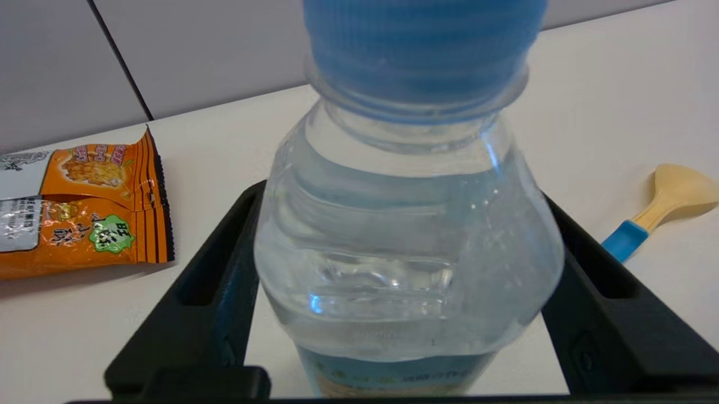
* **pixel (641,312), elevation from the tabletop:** 5 in
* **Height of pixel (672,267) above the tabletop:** 0 in
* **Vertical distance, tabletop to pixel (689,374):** 5 in
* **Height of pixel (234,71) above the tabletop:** 1 in
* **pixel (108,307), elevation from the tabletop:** 0 in
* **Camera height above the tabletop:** 7 in
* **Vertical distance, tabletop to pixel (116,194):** 1 in
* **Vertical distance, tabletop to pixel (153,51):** 2 in
